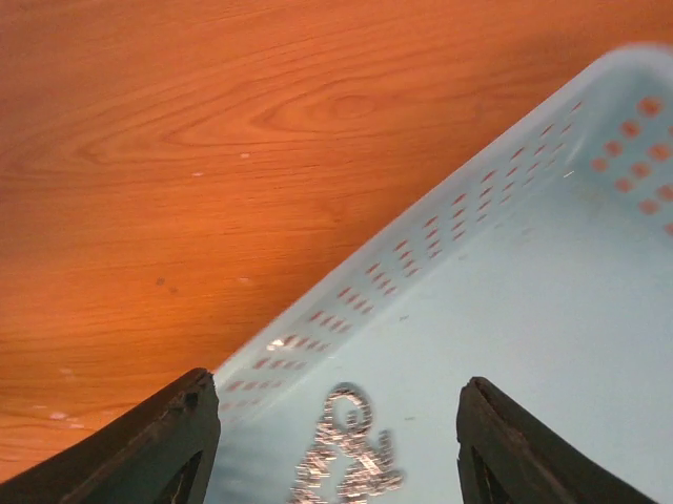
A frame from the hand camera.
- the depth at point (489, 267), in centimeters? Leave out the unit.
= 22.1
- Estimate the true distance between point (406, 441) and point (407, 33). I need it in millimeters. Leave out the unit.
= 250
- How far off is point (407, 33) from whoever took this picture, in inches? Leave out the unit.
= 10.6
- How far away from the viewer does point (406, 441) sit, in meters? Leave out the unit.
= 0.212
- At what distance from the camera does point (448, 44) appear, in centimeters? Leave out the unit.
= 26.1
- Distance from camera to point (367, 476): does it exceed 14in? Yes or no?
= No
